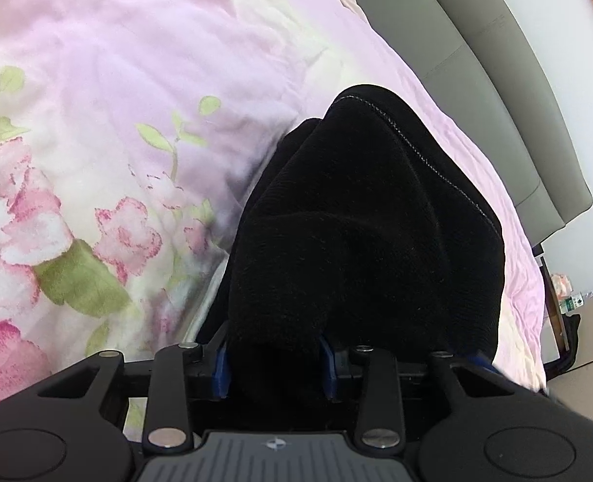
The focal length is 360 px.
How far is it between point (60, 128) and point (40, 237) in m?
0.063

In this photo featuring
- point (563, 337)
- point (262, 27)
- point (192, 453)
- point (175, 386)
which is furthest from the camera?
point (563, 337)

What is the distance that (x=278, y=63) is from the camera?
13.60 inches

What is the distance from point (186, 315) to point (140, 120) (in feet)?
0.374

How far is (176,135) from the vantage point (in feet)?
0.672

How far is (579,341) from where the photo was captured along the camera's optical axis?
1638mm

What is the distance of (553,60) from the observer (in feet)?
3.443

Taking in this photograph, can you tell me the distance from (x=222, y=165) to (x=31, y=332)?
15.8 centimetres

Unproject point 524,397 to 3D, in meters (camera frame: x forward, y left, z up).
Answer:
(0.066, -0.053, -0.035)

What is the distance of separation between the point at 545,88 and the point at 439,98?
50.1 cm

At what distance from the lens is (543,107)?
3.572 feet

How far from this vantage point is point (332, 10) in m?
0.629

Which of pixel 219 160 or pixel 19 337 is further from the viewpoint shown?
pixel 219 160

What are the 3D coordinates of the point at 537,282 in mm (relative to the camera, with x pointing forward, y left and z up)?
(1061, -842, -140)

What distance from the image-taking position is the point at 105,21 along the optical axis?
190 millimetres

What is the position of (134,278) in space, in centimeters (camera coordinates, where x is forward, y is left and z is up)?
(14.4, 6.9, -1.6)

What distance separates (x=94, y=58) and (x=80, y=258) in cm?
13.2

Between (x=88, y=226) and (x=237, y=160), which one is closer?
(x=88, y=226)

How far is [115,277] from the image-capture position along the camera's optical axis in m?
0.136

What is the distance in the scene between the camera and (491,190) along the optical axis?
0.928 metres

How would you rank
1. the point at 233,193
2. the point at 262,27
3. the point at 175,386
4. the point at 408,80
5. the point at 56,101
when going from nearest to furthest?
the point at 175,386, the point at 56,101, the point at 233,193, the point at 262,27, the point at 408,80

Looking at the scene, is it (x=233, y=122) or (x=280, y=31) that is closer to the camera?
(x=233, y=122)

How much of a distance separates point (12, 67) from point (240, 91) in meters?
0.182
